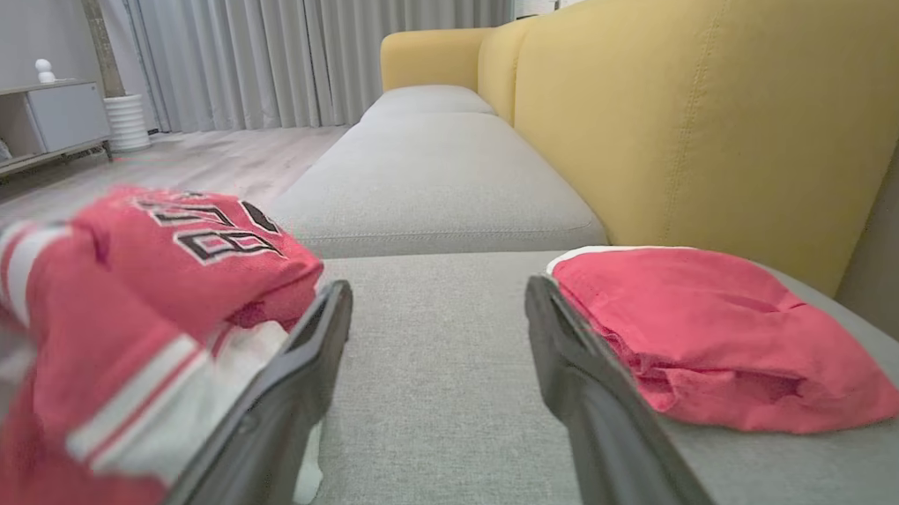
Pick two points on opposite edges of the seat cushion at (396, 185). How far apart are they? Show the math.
True size ≈ 49.6 cm
Edge pixels: (289, 189), (561, 179)
Size in pixels = √((561 − 289)² + (189 − 179)²) = 272 px
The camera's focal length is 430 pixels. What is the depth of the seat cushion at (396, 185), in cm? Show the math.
Depth = focal length × true size / size in pixels = 430 × 49.6 / 272 = 78.4 cm
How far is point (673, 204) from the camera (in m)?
0.567
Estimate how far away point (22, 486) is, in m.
0.178
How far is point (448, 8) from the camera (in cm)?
329.9
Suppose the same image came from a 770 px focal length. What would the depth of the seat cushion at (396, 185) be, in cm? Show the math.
Depth = focal length × true size / size in pixels = 770 × 49.6 / 272 = 140.4 cm
